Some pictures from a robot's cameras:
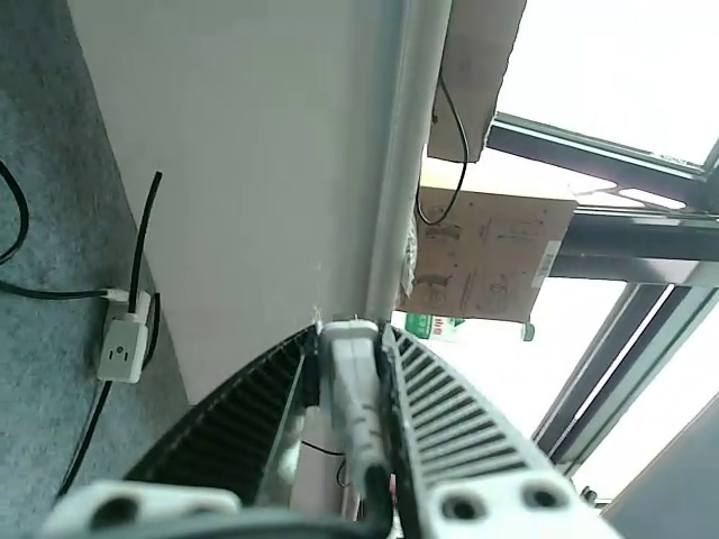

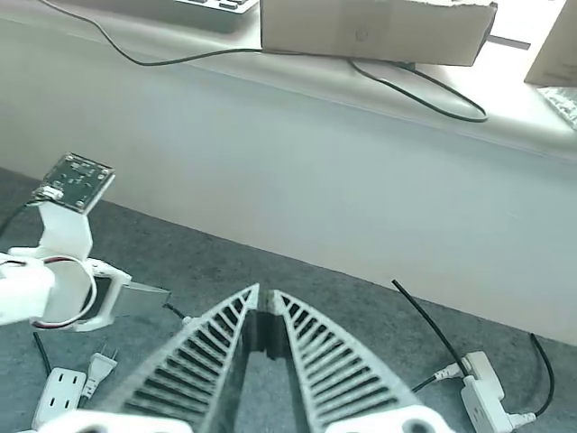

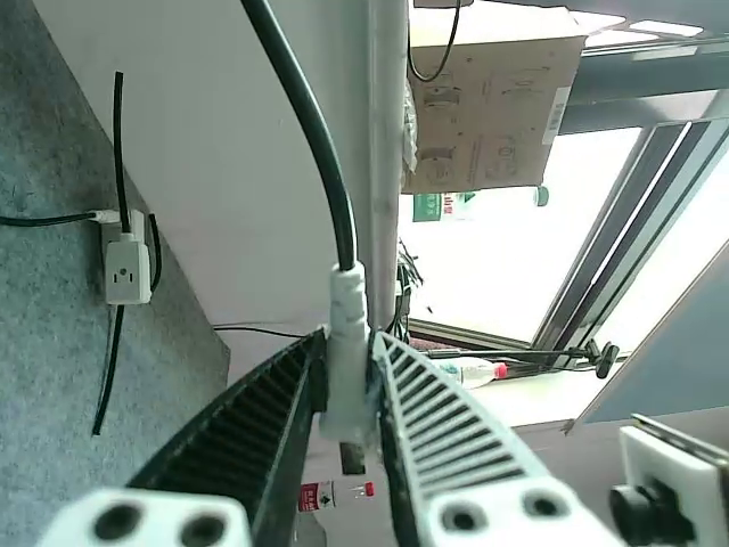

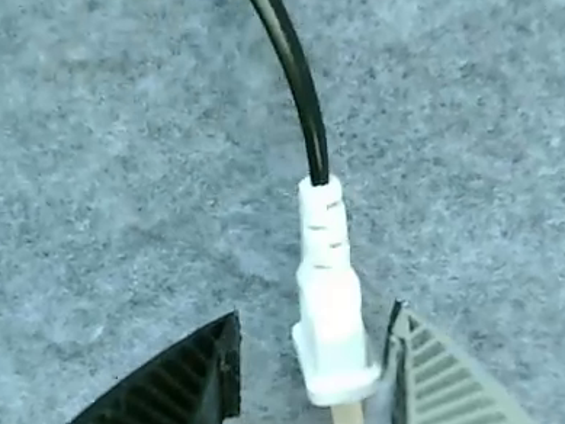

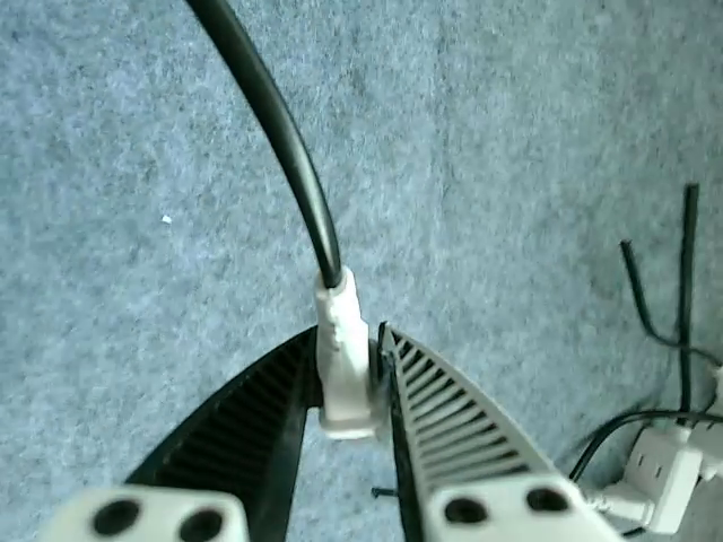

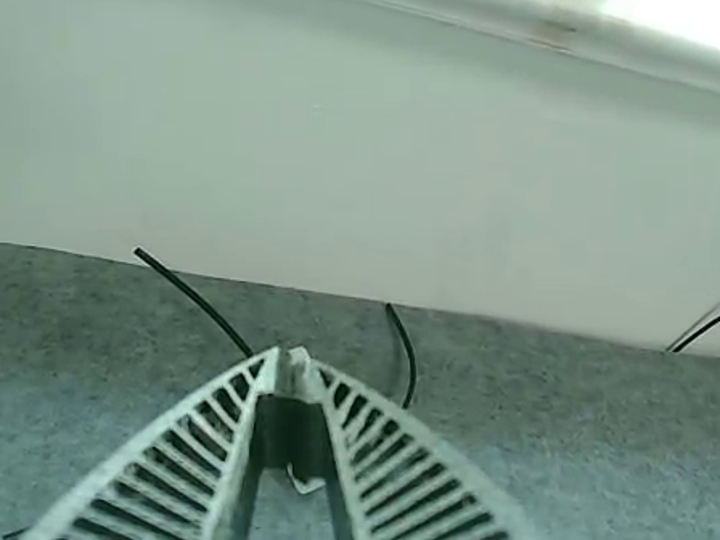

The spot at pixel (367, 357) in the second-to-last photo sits 11.8 cm from the camera.
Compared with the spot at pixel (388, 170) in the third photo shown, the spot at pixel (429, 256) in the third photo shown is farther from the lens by 42.8 cm.
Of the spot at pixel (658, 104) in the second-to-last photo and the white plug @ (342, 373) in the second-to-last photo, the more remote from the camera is the spot at pixel (658, 104) in the second-to-last photo.
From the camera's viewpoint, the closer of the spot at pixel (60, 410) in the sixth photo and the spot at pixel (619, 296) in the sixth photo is the spot at pixel (60, 410) in the sixth photo.
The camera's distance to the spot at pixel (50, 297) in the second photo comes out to 27.3 cm.
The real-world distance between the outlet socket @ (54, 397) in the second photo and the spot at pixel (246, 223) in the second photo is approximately 26.8 cm.
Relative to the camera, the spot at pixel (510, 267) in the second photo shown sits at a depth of 44.8 cm.
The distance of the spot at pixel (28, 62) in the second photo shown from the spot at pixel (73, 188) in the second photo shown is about 27.9 cm.
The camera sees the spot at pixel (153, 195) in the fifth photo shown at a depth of 16.8 cm.
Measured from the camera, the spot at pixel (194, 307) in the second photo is 47.2 cm away.
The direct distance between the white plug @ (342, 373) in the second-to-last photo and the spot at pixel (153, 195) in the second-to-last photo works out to 9.6 cm.
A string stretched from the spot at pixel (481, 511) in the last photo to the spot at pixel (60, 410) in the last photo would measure 37.3 cm.
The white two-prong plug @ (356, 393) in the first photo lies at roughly 10.8 cm from the camera.
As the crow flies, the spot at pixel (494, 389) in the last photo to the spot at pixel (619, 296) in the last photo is 12.6 cm.
